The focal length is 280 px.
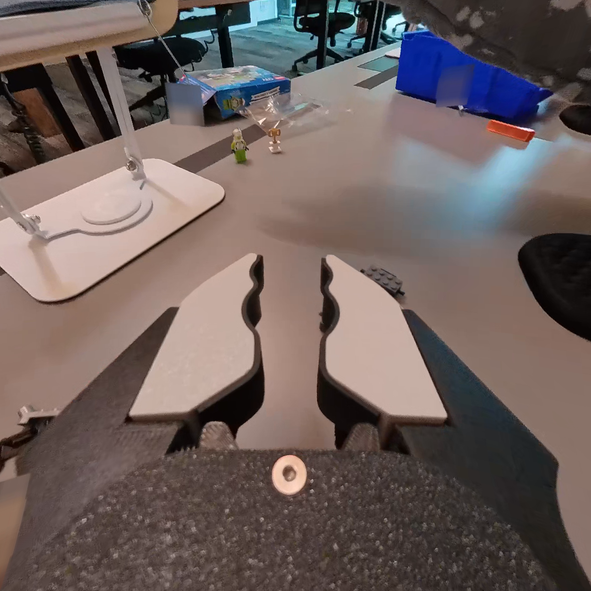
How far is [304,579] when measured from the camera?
41 millimetres

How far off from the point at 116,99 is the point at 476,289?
0.419 metres

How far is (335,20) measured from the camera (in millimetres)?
2710

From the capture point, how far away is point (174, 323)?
86 millimetres

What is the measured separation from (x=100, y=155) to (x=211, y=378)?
1.641 ft

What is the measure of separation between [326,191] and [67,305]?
0.303 metres

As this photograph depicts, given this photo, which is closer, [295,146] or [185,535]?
[185,535]

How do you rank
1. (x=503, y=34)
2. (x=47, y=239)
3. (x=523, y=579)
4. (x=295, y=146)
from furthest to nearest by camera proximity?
(x=295, y=146) → (x=47, y=239) → (x=503, y=34) → (x=523, y=579)

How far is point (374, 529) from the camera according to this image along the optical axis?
4.6cm

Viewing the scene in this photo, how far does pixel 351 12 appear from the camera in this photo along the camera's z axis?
12.095ft

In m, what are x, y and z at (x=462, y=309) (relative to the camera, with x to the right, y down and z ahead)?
(0.147, 0.011, 0.253)

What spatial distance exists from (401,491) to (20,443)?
9.36 inches

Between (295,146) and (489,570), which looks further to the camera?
(295,146)

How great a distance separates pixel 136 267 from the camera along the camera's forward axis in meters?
0.278

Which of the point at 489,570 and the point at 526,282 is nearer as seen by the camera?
the point at 489,570

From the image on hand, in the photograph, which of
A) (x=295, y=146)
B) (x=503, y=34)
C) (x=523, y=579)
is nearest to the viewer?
(x=523, y=579)

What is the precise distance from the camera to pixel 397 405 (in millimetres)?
67

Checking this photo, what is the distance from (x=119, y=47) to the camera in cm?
181.5

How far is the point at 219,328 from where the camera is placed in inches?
3.36

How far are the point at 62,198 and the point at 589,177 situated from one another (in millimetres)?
705

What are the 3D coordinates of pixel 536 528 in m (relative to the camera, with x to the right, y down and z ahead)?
(0.040, 0.038, 0.050)

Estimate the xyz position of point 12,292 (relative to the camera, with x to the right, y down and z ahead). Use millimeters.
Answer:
(-256, -5, 256)

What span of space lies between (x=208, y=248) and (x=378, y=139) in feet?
1.176
